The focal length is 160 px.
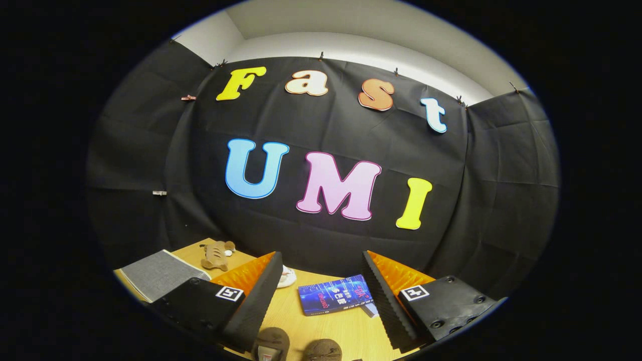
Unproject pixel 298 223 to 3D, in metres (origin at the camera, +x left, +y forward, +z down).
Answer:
(0.128, 0.764, 0.201)

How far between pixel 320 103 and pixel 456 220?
1101 millimetres

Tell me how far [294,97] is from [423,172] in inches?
32.76

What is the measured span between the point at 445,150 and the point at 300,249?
3.383ft

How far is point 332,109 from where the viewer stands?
0.753 metres

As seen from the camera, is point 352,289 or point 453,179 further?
point 453,179

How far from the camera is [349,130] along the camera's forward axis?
754 millimetres

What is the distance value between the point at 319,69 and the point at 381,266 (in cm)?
111.4

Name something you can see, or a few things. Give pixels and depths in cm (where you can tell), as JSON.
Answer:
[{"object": "light wooden table", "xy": [321, 326]}, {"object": "small brown plush toy", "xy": [216, 254], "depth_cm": 54.1}, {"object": "flat grey panel", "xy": [157, 273]}, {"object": "thin blue book", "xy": [334, 295], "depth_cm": 46.2}]

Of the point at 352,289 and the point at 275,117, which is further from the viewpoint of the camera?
the point at 275,117

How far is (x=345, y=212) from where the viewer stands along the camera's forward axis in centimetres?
76.1

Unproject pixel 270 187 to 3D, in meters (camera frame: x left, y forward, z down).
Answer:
(0.261, 0.762, 0.003)

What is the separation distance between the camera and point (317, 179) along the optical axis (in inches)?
29.75

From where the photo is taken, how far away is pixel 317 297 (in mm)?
453

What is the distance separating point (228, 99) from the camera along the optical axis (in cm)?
77.4

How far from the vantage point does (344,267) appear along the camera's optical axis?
76.7 centimetres

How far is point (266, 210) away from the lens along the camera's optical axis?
0.767m
